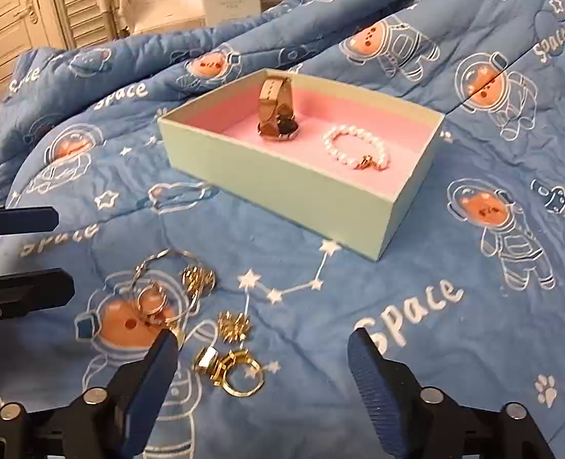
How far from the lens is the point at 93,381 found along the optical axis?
0.13m

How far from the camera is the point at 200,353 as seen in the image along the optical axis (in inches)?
5.88

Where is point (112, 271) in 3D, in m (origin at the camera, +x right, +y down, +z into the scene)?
(-0.112, 0.027, 0.185)

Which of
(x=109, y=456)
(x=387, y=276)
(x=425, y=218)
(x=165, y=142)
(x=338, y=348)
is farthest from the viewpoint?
(x=165, y=142)

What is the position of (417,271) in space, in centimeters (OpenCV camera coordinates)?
(8.4, 2.5, 18.2)

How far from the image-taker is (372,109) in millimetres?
278

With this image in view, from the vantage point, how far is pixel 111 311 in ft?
0.53

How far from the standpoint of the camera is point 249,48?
343mm

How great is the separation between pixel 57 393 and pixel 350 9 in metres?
0.46

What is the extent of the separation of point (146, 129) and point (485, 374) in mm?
364

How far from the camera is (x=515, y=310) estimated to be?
155mm

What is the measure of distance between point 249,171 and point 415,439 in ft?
0.60

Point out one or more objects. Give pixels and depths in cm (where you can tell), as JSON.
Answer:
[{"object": "pearl bracelet", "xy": [358, 147]}, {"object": "pale green box", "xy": [288, 183], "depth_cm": 19.4}, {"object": "brown-strapped watch", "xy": [277, 111]}]

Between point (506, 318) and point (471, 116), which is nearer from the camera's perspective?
point (506, 318)

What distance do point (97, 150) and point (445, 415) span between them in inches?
13.62

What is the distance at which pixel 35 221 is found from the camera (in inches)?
6.79

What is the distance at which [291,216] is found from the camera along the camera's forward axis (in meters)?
0.21
